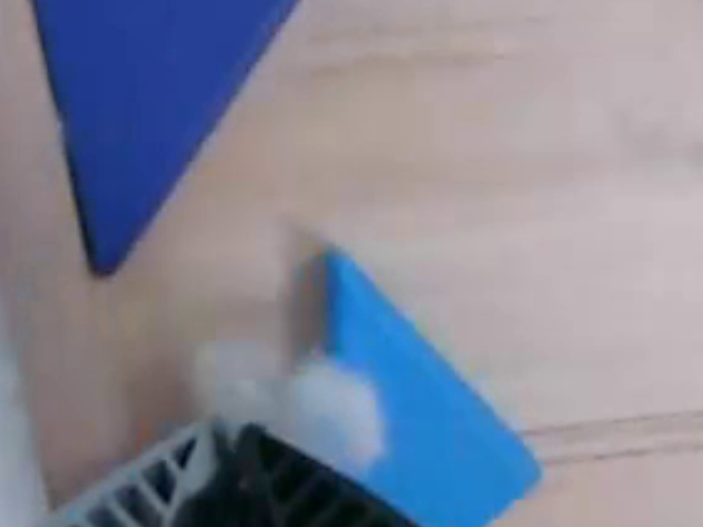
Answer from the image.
<question>what is distance of the spot at pixel (185, 508) to the camera</question>
<answer>About 10.9 cm</answer>
<question>Determine the distance from the spot at pixel (185, 508) to the spot at pixel (40, 451).</question>
<answer>About 2.9 cm</answer>
<question>distance camera the spot at pixel (386, 476)</question>
<answer>About 13.2 cm</answer>
<question>What is the distance between the spot at pixel (654, 190) and the spot at pixel (341, 217), measured point to point?</question>
<answer>About 3.6 cm</answer>
<question>how far away is the spot at pixel (50, 257) from the camera in this shot</question>
<answer>About 12.4 cm</answer>
<question>I'd like to know the distance between the spot at pixel (219, 264) and the spot at pixel (50, 257).</question>
<answer>About 1.9 cm</answer>
